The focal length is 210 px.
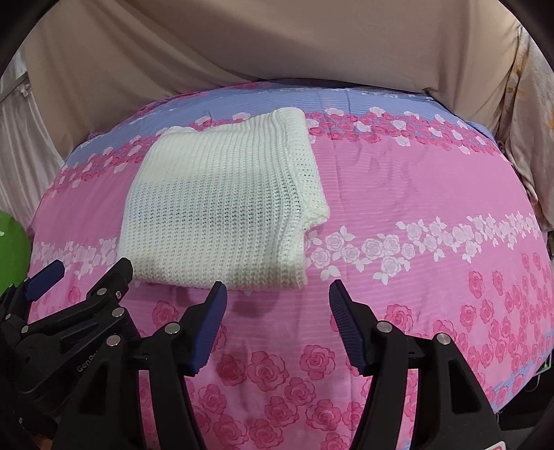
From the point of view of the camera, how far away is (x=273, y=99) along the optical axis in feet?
1.435

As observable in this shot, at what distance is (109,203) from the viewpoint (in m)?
0.336

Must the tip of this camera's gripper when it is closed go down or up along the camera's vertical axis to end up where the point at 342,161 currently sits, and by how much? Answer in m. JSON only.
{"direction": "up", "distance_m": 0.143}

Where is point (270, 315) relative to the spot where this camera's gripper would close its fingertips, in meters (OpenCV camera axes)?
(-0.005, 0.047, 0.074)

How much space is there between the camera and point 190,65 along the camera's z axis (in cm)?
44.6

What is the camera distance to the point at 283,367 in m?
0.177

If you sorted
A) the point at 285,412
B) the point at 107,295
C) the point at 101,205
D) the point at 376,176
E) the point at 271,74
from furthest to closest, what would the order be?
the point at 271,74 > the point at 101,205 > the point at 376,176 > the point at 285,412 > the point at 107,295

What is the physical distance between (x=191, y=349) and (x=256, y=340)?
0.138 meters

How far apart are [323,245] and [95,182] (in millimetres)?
532

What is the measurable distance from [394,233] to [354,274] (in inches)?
3.03

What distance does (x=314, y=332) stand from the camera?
0.191m

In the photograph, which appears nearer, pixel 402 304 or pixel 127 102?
pixel 402 304

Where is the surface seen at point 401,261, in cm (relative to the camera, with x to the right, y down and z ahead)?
(14.6, 3.4, 21.8)

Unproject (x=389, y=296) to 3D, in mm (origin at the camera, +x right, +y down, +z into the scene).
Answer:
(122, 69, 199)

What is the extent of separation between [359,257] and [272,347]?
134mm

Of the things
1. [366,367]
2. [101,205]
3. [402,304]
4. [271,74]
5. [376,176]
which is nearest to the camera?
[366,367]

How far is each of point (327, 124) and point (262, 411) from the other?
1.455 ft

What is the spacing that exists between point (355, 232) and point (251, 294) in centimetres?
13.9

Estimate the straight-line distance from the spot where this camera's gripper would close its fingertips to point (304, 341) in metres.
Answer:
0.094

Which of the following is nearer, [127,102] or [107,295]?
[107,295]

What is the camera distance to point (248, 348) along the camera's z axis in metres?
0.189

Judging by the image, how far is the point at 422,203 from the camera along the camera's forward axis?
0.253m

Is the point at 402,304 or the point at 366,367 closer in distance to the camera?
the point at 366,367

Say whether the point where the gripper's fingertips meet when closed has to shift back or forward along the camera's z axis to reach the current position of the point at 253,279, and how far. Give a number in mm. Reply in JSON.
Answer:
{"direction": "forward", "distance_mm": 59}

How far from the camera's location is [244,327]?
0.199 m

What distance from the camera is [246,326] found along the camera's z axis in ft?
0.653

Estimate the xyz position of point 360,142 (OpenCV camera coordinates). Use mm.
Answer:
(147, -153, 327)
